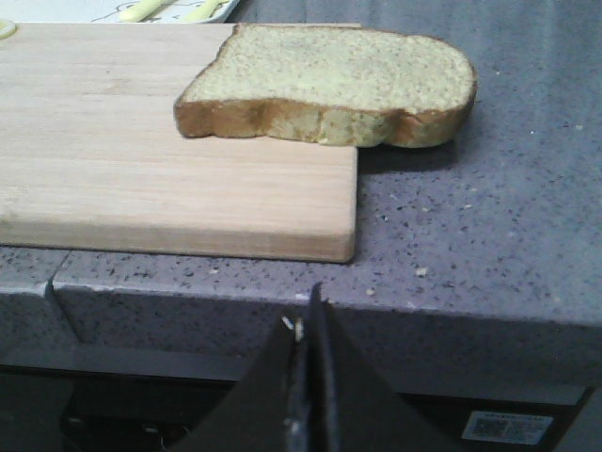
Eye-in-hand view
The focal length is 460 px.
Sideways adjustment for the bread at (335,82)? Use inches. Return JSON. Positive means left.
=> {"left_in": -0.6}
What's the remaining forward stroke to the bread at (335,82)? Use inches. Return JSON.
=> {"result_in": 5.7}
